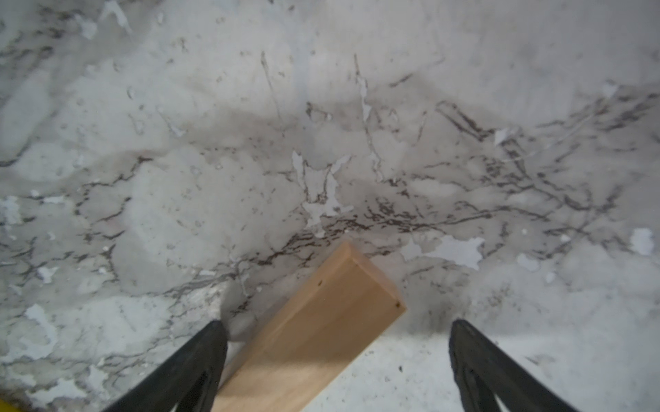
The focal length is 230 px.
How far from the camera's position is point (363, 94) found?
80 millimetres

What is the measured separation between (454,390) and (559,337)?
51mm

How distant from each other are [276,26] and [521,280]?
13.0cm

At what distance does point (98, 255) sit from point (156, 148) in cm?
4.9

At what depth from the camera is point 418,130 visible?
8.3 centimetres

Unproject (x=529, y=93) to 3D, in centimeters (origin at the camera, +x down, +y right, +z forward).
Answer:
(-3.6, 6.9, 8.1)

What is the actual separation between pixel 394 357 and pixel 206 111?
0.395 feet

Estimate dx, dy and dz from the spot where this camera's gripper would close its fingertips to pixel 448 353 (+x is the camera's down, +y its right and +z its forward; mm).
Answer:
(11, 51, 7)

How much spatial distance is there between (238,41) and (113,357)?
13.3cm

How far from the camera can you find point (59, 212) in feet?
0.29

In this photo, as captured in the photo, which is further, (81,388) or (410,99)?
(81,388)

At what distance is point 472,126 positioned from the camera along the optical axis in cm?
8.3

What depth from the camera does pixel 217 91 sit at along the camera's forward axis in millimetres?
79

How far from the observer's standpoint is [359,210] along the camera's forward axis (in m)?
0.09

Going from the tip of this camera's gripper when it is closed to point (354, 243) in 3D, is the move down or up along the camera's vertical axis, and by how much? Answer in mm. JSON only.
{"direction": "up", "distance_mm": 36}

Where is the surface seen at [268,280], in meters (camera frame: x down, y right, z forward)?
(0.029, -0.026, 0.094)

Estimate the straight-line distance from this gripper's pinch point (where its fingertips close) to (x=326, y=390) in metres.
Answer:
0.03

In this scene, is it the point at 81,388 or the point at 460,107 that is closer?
the point at 460,107

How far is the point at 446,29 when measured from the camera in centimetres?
7.6

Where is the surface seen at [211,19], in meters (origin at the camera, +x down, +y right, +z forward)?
(-0.056, -0.039, 0.075)

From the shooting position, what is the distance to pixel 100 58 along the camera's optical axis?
77 mm

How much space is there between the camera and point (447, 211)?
8.9 centimetres

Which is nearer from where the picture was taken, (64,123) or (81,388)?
(64,123)

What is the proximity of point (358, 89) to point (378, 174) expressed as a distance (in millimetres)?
29

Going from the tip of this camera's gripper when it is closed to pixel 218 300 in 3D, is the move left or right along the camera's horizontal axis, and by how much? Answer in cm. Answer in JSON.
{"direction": "left", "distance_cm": 4.8}
